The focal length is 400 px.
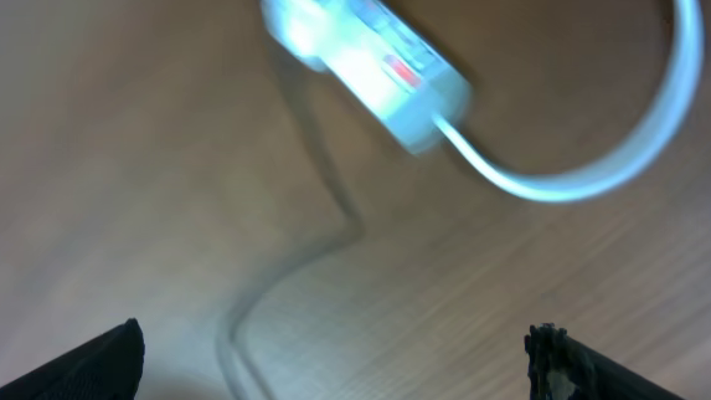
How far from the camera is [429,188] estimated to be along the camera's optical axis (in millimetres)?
308

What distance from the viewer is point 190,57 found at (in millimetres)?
434

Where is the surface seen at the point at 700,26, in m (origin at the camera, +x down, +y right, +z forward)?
(-0.110, 0.219, 0.264)

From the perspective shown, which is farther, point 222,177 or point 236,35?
point 236,35

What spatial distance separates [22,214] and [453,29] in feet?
1.816

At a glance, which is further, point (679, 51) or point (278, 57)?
point (278, 57)

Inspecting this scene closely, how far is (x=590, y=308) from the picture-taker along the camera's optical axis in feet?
0.842

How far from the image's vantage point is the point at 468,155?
11.52 inches

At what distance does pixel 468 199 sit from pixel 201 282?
248mm

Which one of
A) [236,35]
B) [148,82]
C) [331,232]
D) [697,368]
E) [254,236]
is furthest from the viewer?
[148,82]

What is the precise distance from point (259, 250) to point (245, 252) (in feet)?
0.052

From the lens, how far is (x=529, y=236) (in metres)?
0.277

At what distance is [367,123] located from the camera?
1.110 feet

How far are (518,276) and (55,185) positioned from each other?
20.75 inches

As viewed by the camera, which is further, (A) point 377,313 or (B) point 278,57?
(B) point 278,57

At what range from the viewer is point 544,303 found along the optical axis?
266mm

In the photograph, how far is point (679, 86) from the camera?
0.261 m

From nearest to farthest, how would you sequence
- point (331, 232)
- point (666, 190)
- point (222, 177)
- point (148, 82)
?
point (666, 190), point (331, 232), point (222, 177), point (148, 82)

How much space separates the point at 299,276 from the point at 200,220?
124 millimetres

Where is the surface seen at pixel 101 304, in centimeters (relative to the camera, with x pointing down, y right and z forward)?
(11.1, -26.8, 41.0)

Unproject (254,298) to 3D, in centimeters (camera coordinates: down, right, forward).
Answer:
(8.5, -8.7, 34.4)

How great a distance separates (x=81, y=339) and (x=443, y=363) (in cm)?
37.6

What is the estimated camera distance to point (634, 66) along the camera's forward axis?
275mm
